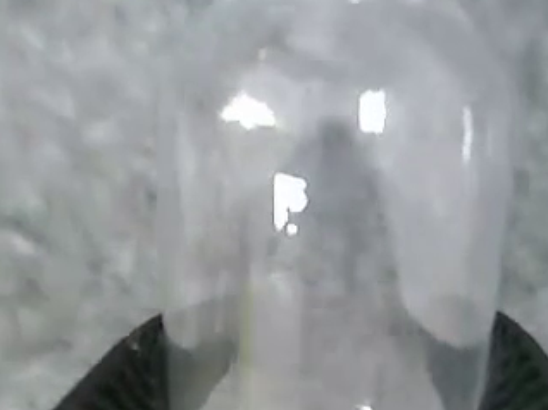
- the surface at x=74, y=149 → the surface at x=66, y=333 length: 2.9 cm
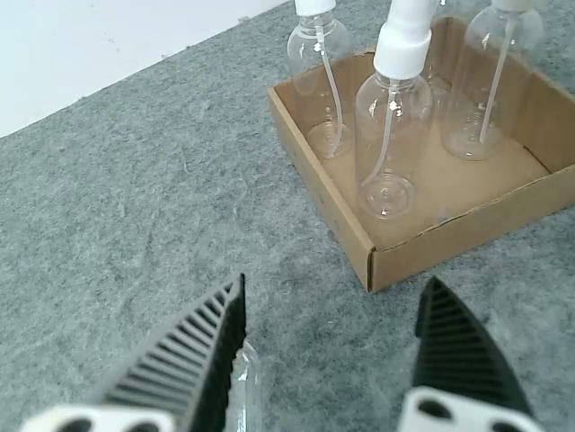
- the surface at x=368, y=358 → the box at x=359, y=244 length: 7.0 cm
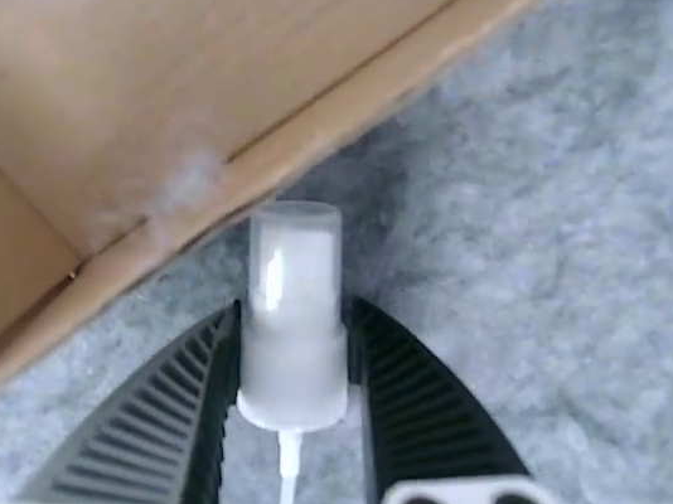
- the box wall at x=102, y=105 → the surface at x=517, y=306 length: 9.0 cm
